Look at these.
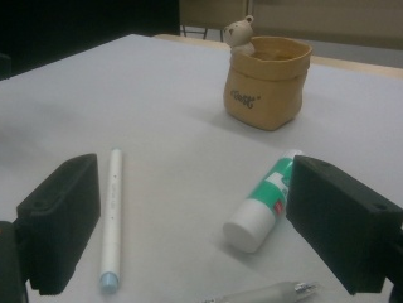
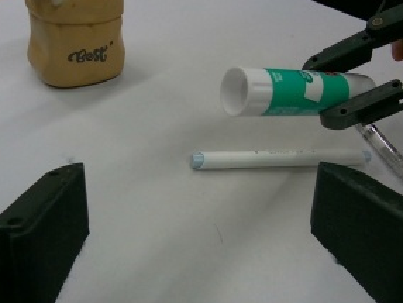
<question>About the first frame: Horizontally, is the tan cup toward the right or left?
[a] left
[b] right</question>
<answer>[b]</answer>
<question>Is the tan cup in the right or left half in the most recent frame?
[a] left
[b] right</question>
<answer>[a]</answer>
